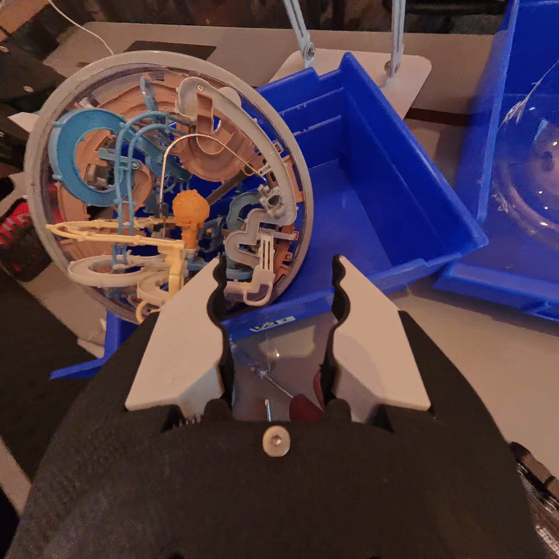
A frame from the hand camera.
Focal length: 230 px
Q1. closer one? the point at <551, 154> / the point at <143, 70>
A: the point at <143, 70>
B: the point at <551, 154>
A1. A

Q2. Which one is closer up, the point at <556, 502> or the point at <344, 404>?
A: the point at <556, 502>
B: the point at <344, 404>
A2. B

Q3. How far is the point at <382, 23> from the point at <556, 502>?
A: 535.6 cm
B: 254.4 cm
C: 57.4 cm
D: 120.9 cm
A3. B

